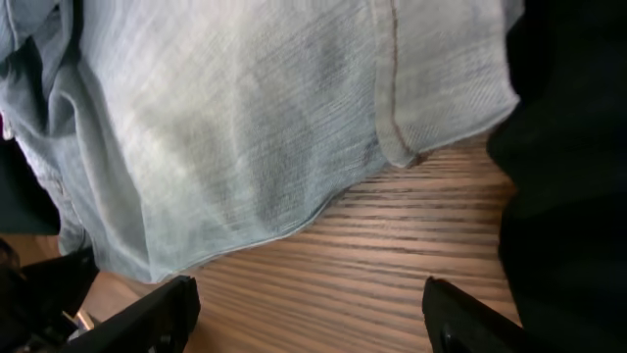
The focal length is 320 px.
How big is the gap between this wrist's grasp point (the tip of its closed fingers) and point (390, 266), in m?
0.052

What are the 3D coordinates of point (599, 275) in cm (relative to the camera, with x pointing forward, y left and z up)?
(8.3, -7.6, -2.6)

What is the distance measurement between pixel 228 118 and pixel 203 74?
25 millimetres

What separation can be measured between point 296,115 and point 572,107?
0.285ft

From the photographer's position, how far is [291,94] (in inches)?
4.96

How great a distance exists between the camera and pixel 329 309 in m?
0.171

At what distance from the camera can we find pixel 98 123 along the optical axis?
0.236 metres

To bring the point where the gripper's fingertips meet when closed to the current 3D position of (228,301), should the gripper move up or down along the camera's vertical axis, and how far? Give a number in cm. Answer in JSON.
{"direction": "down", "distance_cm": 6.2}

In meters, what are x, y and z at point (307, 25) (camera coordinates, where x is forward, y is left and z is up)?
(0.111, 0.001, 0.053)

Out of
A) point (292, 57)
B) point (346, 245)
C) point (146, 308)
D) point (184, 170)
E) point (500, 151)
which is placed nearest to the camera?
point (146, 308)

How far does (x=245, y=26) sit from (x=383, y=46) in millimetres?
60

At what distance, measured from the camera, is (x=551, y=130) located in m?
0.079

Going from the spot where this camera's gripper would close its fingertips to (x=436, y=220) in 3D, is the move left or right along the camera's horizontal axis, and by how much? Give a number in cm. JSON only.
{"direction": "right", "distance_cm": 4.5}

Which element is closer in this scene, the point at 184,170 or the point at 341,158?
the point at 341,158

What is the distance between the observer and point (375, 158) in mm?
116

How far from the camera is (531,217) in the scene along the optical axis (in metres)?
0.090

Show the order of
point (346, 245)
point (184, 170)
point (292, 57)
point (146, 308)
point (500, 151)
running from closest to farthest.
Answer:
point (146, 308) → point (500, 151) → point (292, 57) → point (346, 245) → point (184, 170)

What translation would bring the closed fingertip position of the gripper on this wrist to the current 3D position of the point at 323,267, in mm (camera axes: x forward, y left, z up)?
(65, -7, -11)

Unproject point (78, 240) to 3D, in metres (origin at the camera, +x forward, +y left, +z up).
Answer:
(0.360, 0.265, -0.075)

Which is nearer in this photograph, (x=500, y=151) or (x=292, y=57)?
(x=500, y=151)

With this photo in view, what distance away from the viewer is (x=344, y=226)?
5.53 inches

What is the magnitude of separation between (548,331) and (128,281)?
429mm

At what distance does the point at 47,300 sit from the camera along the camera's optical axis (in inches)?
12.71

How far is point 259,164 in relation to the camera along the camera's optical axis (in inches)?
5.87

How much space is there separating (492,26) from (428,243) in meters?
0.074

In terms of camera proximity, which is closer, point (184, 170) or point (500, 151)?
point (500, 151)

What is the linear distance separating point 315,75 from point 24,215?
1.756ft
